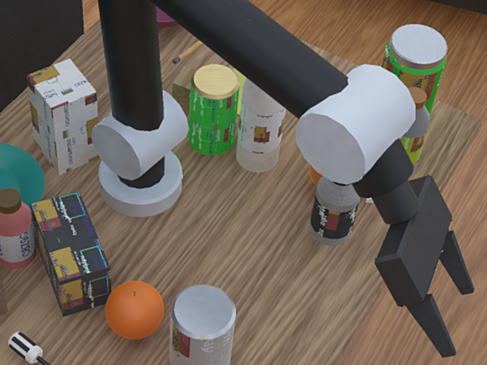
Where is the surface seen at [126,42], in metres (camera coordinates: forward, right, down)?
(1.196, -0.133, -0.160)

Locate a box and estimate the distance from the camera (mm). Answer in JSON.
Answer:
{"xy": [63, 115], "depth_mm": 1353}

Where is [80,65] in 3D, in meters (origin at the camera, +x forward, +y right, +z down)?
(1.573, -0.245, -0.176)

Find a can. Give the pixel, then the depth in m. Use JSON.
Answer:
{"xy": [213, 109], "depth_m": 1.400}

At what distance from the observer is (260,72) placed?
1.06 metres

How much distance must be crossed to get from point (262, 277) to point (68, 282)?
0.26 m

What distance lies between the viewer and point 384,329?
2342mm

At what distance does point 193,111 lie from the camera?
1.42 meters

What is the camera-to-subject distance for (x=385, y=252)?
3.454 feet

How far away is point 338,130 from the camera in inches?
39.89

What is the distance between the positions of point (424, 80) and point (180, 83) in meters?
0.35

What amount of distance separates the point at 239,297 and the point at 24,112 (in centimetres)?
43.3

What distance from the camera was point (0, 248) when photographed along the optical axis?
1.30 metres

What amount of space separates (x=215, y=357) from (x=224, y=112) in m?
0.36

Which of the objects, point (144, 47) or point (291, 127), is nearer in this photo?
point (144, 47)

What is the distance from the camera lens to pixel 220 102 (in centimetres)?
139.0

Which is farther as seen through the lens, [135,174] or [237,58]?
[135,174]

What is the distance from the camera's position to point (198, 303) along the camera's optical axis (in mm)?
1188

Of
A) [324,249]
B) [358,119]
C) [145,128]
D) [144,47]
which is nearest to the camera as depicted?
[358,119]
